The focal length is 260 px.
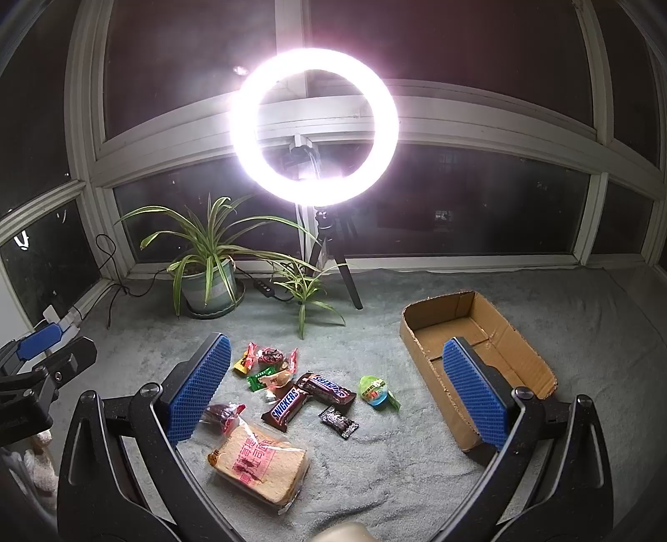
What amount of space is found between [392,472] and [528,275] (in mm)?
614

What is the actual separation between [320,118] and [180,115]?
332mm

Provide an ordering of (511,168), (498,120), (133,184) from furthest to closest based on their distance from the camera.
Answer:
1. (133,184)
2. (511,168)
3. (498,120)

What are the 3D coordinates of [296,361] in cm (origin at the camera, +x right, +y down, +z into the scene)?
(-6.3, 16.2, 40.0)

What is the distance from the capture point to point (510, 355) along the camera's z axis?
34.3 centimetres

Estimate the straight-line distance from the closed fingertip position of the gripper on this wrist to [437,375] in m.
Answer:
0.238

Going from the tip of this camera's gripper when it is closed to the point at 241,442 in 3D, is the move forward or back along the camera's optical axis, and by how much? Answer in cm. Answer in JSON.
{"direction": "forward", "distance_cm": 11.2}

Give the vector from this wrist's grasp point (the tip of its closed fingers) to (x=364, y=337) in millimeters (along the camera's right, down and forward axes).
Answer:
(53, 98, 324)

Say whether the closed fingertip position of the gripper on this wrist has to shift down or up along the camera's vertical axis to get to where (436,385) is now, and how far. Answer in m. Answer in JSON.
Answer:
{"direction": "down", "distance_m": 0.129}

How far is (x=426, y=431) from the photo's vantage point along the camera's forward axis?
0.278 meters

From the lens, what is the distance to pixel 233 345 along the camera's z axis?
44.6 centimetres

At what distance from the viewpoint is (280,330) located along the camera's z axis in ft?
1.565

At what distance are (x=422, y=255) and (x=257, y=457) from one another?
0.585 m

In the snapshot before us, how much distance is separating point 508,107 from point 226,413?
82.0 cm

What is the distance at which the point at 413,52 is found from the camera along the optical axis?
1.311ft

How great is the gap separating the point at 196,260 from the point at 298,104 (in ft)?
1.205

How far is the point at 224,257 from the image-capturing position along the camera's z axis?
477 millimetres

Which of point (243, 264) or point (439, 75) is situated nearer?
point (439, 75)

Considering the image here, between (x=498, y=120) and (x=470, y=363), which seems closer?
(x=470, y=363)

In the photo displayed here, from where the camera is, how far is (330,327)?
0.481m

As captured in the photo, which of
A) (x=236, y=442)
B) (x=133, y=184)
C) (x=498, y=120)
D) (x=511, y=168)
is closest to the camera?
(x=236, y=442)

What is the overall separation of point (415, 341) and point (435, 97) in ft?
1.605

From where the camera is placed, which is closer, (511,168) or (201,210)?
(511,168)

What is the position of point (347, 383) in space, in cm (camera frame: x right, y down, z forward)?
(2.1, 18.6, 36.8)

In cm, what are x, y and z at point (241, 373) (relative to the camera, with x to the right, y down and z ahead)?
(-15.7, 18.7, 38.7)

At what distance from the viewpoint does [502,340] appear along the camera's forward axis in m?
0.368

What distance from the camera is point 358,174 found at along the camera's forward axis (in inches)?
15.03
